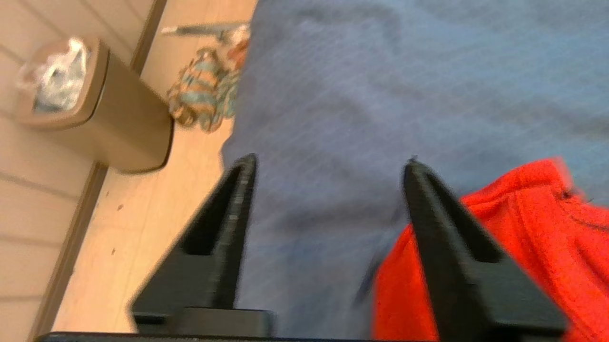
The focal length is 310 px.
Input: Checking: how far is the spot at column 379, row 27 from my camera right now?
(A) 6.9 in (B) 3.7 in
Output: A
Input: Give the 3D distance separating the spot at column 379, row 27 and the spot at column 578, row 39.
(A) 11.3 in (B) 4.1 in (C) 6.8 in
Output: B
Input: How far from the spot at column 481, row 170 is the spot at column 261, row 72?
(A) 2.7 in (B) 3.8 in (C) 5.4 in
Output: C
Input: Is the spot at column 288, row 134 more in the foreground than the spot at column 481, row 170?
(A) Yes (B) No
Output: B
